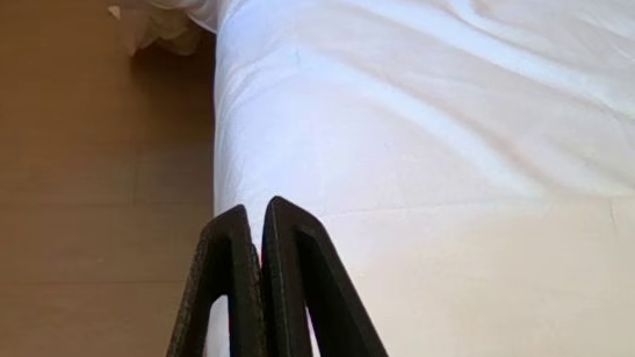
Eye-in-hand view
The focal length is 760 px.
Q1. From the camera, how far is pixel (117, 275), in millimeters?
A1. 1172 mm from the camera.

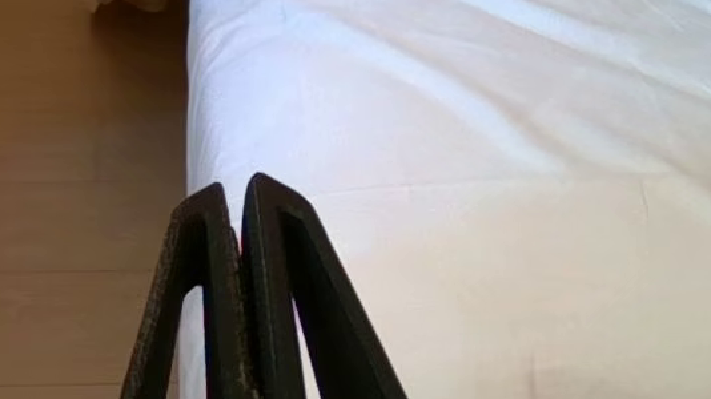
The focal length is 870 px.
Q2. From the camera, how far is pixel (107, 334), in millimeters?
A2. 1070 mm from the camera.

